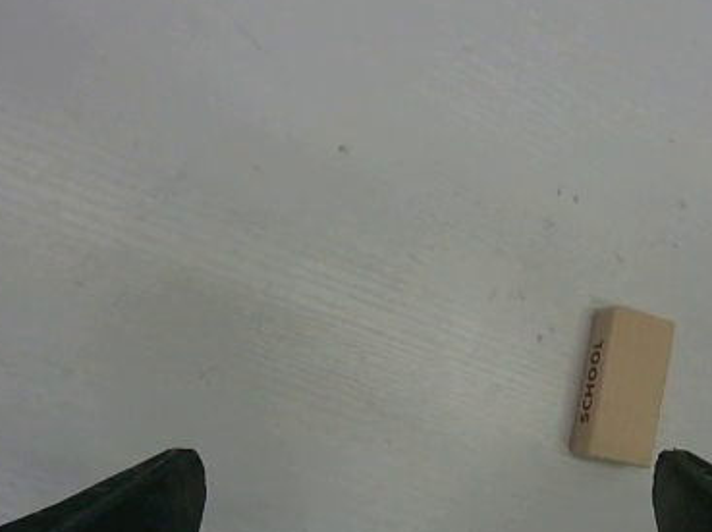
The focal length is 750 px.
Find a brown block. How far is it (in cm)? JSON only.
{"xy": [631, 344], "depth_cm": 29.3}
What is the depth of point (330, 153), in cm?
26.3
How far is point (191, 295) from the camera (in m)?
0.24
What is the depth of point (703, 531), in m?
0.12
